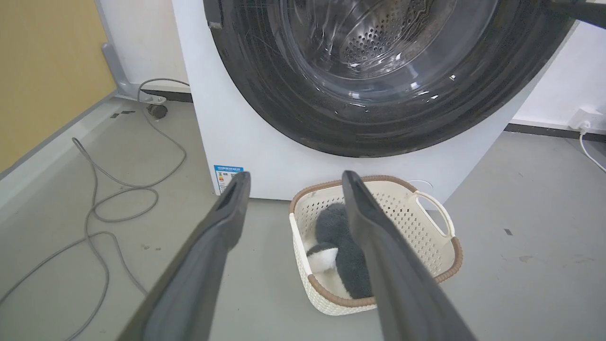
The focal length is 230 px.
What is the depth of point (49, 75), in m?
0.631
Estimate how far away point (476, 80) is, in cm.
35.2
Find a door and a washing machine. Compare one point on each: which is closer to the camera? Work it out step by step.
Door: at (378, 123), depth ~ 41.4 cm
Washing machine: at (227, 132), depth ~ 46.8 cm
Comparison: 41.4 < 46.8
Answer: door
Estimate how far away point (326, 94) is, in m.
0.408
